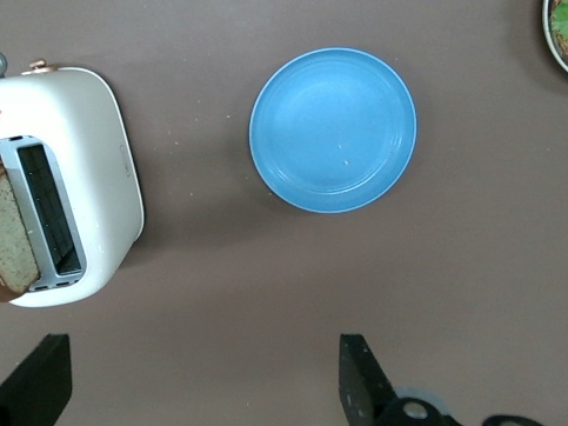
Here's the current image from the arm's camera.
Is less or more of the toaster found on the photo's right half than on its left half?
a. less b. more
Answer:
a
Does the toaster come after or before the image centre in a left-to-right scan?
a. before b. after
Answer:
a
